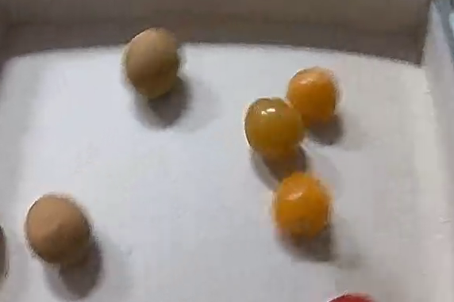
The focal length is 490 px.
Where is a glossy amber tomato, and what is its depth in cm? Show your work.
Position in the image: (271, 124)
Edges: (250, 105), (294, 149)
Size in pixels = sqrt((294 - 250)^2 + (149 - 105)^2) = 62 px
Actual size ≈ 2.3 cm
Distance from the camera = focal length * actual size / size in pixels = 490 * 2.3 / 62 = 18.2 cm
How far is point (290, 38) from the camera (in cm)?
21.2
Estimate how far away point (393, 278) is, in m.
0.171
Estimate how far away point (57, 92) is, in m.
0.205
